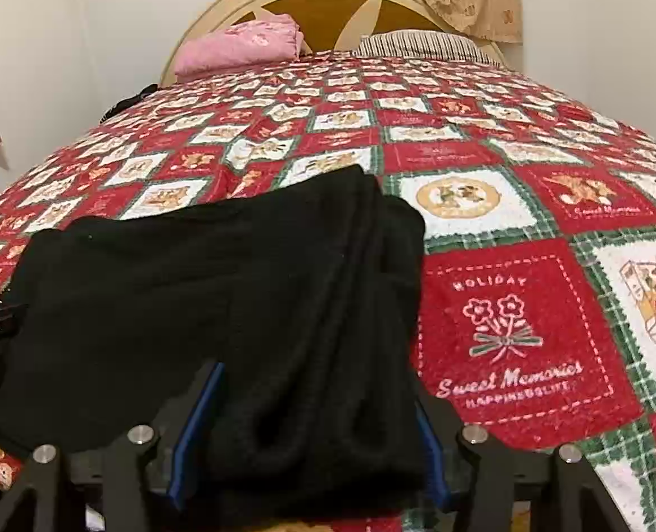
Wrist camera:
[INFO] depth of the point at 56,436: 91mm
[INFO] the point at 470,314 z-depth: 128mm
[INFO] the point at 549,36–the point at 105,284 distance: 2127mm
[INFO] which farther the point at 105,284 vs the point at 544,208: the point at 544,208
[INFO] the point at 444,185 depth value: 201mm
[INFO] the point at 549,36 camera depth: 1268mm
[INFO] line length the point at 470,314 to the point at 369,110: 407mm
[INFO] measured distance the point at 444,185 to the point at 544,208: 64mm
